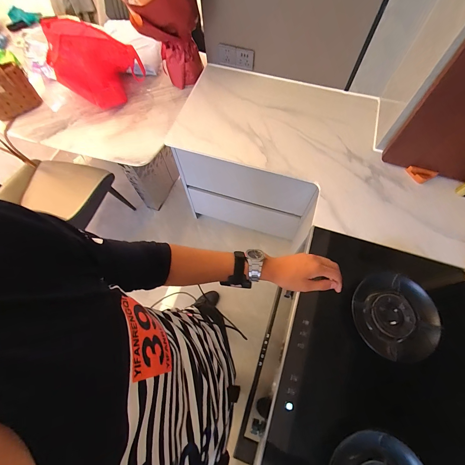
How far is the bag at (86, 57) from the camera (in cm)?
106.4
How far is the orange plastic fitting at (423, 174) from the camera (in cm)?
100.0
